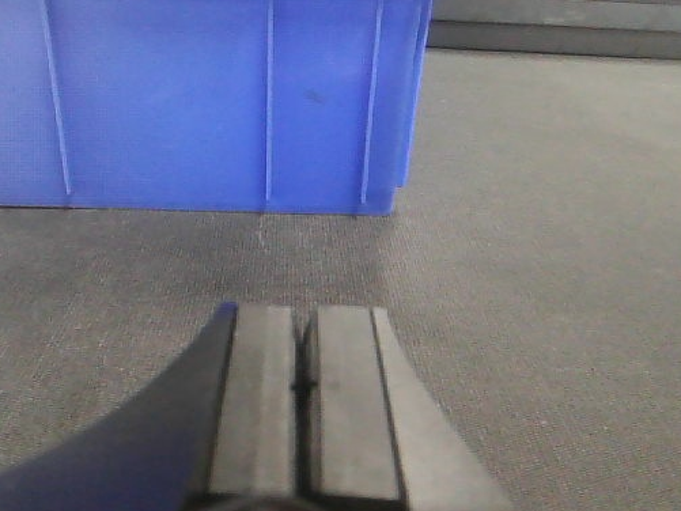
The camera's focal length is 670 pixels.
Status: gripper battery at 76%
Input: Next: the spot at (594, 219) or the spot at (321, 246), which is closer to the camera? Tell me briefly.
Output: The spot at (321, 246) is closer to the camera.
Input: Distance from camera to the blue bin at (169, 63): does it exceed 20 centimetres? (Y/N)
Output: Y
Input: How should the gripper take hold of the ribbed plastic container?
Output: Open the fingers and grip one of its walls gently, so the plastic doesn't bend or crack.
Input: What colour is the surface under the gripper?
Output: Grey-brown
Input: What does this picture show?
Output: A robot gripper's closed fingers point across a grey-brown textured surface towards a blue plastic container with vertical ribs.
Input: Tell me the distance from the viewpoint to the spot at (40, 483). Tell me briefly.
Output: 6.4 centimetres or so.
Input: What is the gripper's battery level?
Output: 76%
